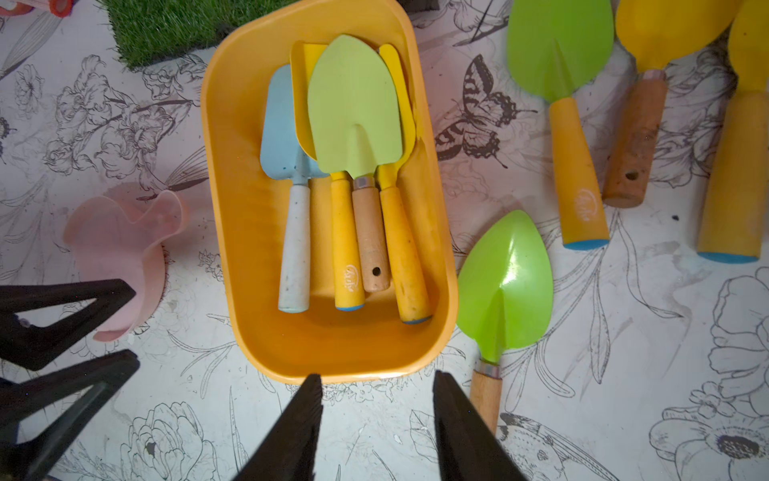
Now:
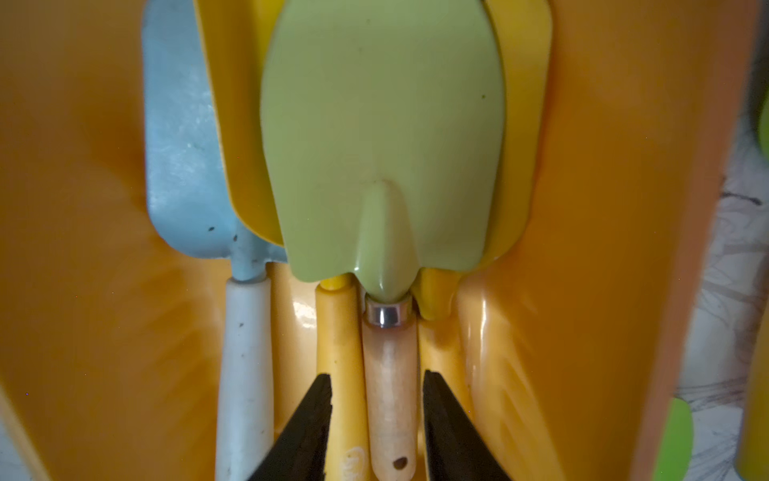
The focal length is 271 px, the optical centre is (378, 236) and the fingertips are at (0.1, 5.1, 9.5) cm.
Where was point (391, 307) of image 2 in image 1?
[362, 178]
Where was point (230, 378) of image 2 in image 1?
[289, 228]
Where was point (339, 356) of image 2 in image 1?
[341, 211]
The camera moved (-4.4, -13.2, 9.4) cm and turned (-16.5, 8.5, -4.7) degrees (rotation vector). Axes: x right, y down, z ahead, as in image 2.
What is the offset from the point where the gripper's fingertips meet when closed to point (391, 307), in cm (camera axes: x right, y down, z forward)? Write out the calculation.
In image 1: (362, 178)
Lens distortion: small
With the camera's turn undone = (362, 178) rotated by (16.5, -8.5, 4.7) degrees = (326, 83)
Parallax in y = 83 - 307 = -224 px
Pixels from centre = 83 - 236 = -153 px
Depth = (focal length * move down - pixels from centre * move ahead) / parallax = (271 * (-13.2) - (-153) * 9.4) / (-224) = (-3577.2 - (-1438.2)) / (-224) = -2139 / (-224) = 9.5 cm
Right of the camera = (x - centre x) * depth / focal length = (391 - 378) * 9.5 / 271 = 0.5 cm
Down from the camera = (y - centre y) * depth / focal length = (307 - 236) * 9.5 / 271 = 2.5 cm
From the fingertips = (right, down, depth) - fingertips = (0.5, 2.5, 9.5) - (0.1, 5.1, 9.5) = (0.4, -2.6, 0.0) cm
Would closing now pinch that exact spot? no
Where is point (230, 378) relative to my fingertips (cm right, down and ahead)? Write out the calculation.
In image 1: (289, 228)
Lens distortion: small
With the camera's turn undone = (289, 228) rotated by (16.5, -8.5, 4.7) degrees = (239, 133)
Parallax in y = 133 - 378 = -245 px
Pixels from centre = 133 - 236 = -103 px
Depth = (focal length * move down - pixels from centre * move ahead) / parallax = (271 * (-13.2) - (-103) * 9.4) / (-245) = (-3577.2 - (-968.2)) / (-245) = -2609 / (-245) = 10.6 cm
Right of the camera: about -5.8 cm
Down from the camera: about 5.3 cm
From the fingertips = (right, down, depth) - fingertips = (-5.8, 5.3, 10.6) - (0.1, 5.1, 9.5) = (-5.9, 0.2, 1.1) cm
Would closing now pinch that exact spot? no
